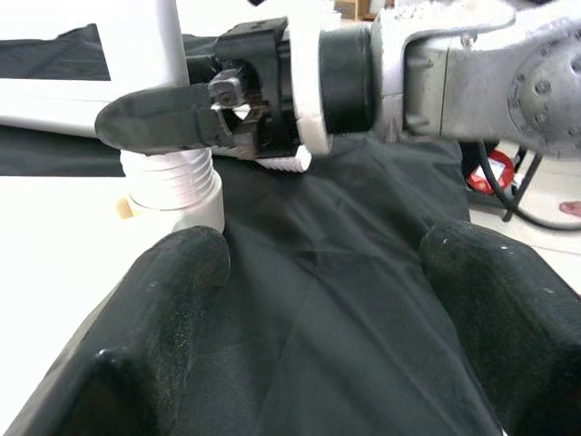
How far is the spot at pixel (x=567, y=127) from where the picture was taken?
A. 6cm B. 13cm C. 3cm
B.
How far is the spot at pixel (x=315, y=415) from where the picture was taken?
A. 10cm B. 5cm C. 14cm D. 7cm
C.
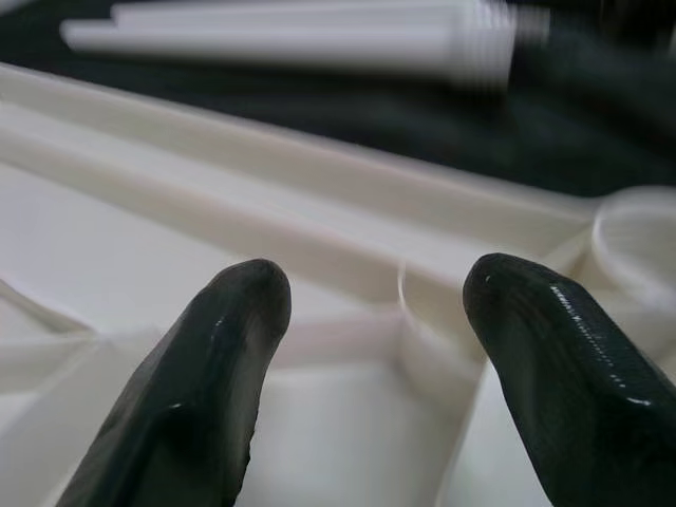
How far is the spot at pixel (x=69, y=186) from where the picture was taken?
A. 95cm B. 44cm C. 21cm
C.
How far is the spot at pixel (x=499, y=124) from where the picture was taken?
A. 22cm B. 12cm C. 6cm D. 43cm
A.
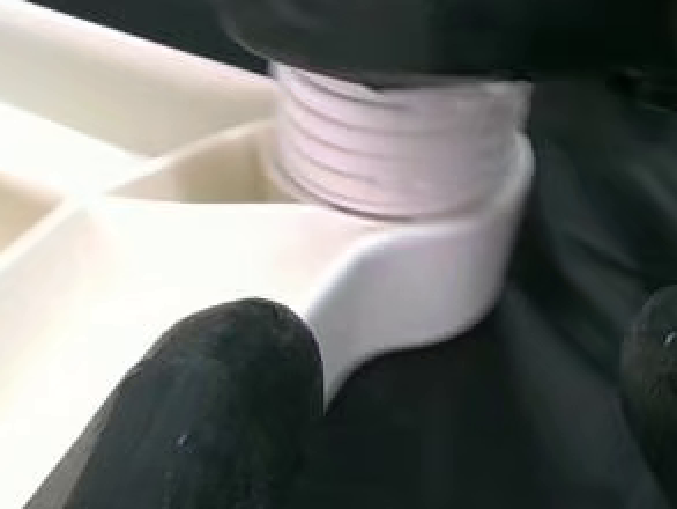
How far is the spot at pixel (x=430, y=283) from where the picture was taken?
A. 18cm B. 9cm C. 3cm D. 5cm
A.
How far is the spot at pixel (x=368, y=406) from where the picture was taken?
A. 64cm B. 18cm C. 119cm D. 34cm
B.
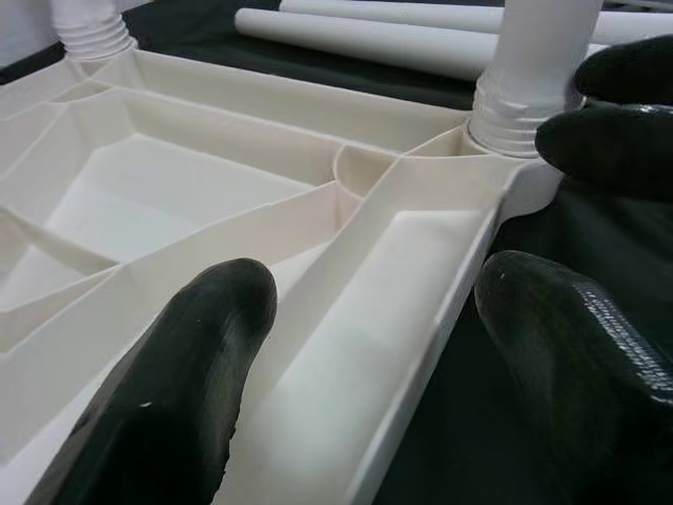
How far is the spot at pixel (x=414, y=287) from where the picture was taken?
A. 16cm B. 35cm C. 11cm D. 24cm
A.
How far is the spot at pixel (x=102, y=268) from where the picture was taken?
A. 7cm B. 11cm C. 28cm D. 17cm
D.
